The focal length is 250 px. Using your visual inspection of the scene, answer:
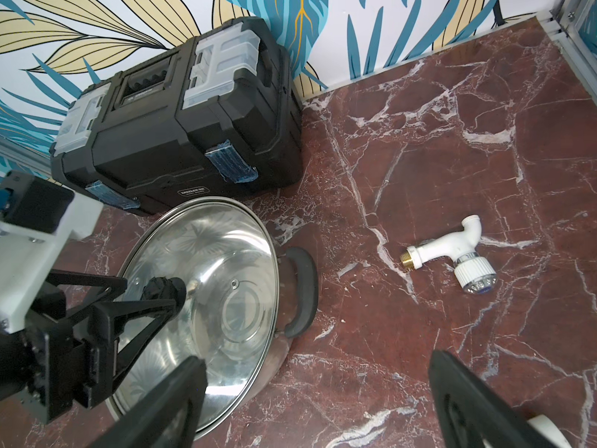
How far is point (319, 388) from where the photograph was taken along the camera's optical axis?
0.327 meters

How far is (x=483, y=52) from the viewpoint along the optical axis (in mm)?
395

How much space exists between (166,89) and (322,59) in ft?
0.939

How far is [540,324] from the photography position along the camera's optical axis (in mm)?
257

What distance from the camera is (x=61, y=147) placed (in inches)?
17.46

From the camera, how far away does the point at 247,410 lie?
1.163 ft

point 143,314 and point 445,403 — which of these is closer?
point 445,403

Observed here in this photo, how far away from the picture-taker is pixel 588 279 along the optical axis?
9.95 inches

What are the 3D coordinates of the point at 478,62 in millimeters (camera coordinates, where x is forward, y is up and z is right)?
(393, 249, 299)

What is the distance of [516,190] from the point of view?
0.309 meters

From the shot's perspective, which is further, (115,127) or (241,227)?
(115,127)

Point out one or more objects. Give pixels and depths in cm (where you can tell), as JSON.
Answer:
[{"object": "black knob", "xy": [163, 288], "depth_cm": 28.1}, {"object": "brass thread", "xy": [408, 260]}, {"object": "clear glass lid", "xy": [215, 248]}]

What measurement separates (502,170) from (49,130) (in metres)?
0.941

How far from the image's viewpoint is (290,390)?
0.340 metres

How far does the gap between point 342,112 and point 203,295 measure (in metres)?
0.398

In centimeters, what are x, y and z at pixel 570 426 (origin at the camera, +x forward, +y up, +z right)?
(22.5, -18.0, 26.1)

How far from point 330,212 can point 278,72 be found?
0.220 metres

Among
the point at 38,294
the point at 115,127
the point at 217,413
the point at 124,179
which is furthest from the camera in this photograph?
the point at 124,179
